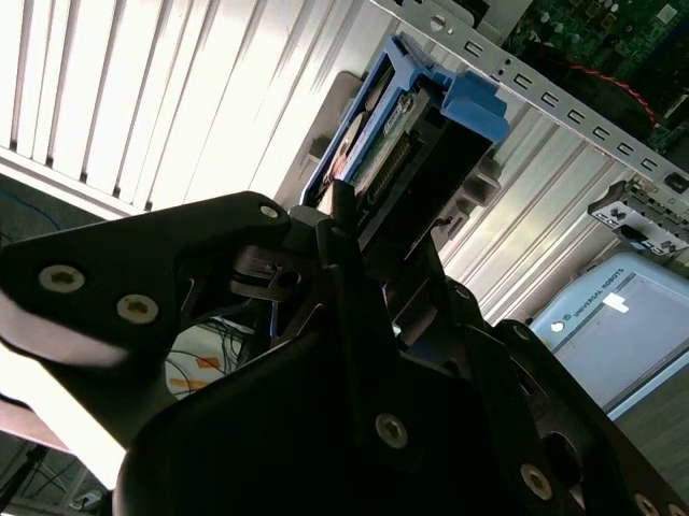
Measured from the camera, pixel (502, 269) is 54cm away.
In the depth comparison of pixel (557, 263) and pixel (34, 268), the closer one is pixel (34, 268).
The z-distance from the camera to pixel (157, 240) is 8cm.
